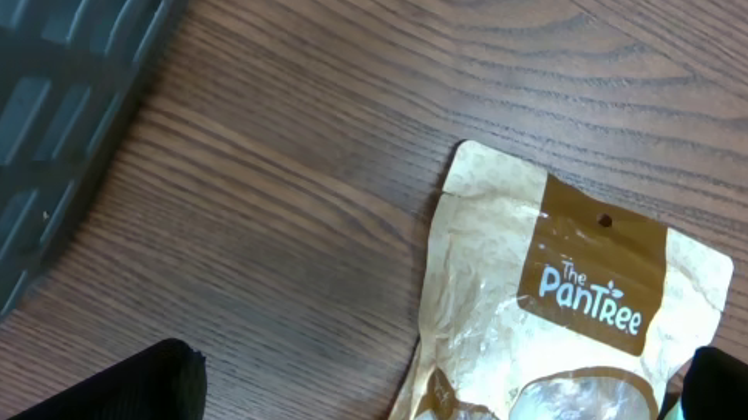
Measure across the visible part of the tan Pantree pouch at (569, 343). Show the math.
True span ~ 12.4 cm
Edge pixels: (420, 304), (674, 371)
Apparent span = sqrt((674 - 420)**2 + (371 - 304)**2) = 263 px
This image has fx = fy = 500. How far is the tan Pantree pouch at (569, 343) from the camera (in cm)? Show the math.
Depth = focal length * true span / apparent span = 500 * 12.4 / 263 = 23.6 cm
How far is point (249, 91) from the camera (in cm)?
22.6
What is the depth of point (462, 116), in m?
0.235
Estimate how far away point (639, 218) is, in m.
0.245
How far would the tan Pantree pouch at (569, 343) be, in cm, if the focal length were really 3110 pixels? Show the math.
Depth = focal length * true span / apparent span = 3110 * 12.4 / 263 = 146.6 cm
